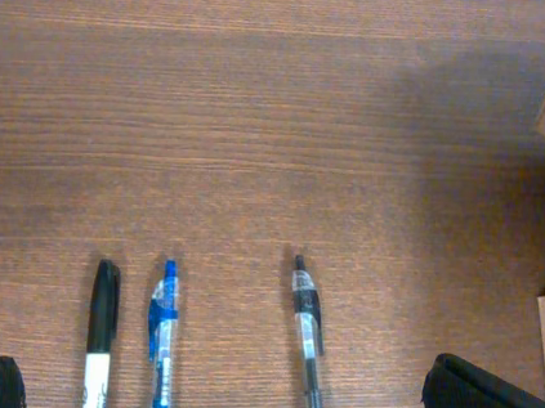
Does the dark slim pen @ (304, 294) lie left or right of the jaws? I'd say right.
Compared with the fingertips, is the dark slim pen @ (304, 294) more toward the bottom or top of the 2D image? The dark slim pen @ (304, 294) is closer to the top edge than the fingertips.
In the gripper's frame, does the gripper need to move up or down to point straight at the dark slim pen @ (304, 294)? You'd move down.
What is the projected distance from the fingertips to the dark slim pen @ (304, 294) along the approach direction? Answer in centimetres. 12.3 cm forward.
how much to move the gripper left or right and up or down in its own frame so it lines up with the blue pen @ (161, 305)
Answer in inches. Move 1.4 in left and 2.5 in down.
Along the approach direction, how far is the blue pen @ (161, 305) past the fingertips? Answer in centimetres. Approximately 11.6 cm.
